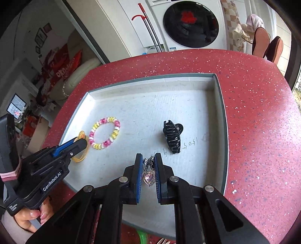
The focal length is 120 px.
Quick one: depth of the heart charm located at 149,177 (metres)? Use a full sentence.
The heart charm located at 149,177 is at a depth of 0.117 metres.
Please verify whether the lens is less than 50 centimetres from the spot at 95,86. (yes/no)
Yes.
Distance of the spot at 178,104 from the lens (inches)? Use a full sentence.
Relative to the camera, the spot at 178,104 sits at a depth of 6.9 inches.
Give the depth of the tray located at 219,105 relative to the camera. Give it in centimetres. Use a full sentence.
From where the picture was taken, the tray located at 219,105 is about 12.6 centimetres away.
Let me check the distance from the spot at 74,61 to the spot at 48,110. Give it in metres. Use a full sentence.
The distance of the spot at 74,61 from the spot at 48,110 is about 2.216 metres.
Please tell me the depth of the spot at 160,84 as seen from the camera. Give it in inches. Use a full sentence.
Along the camera's viewing axis, the spot at 160,84 is 7.5 inches out.
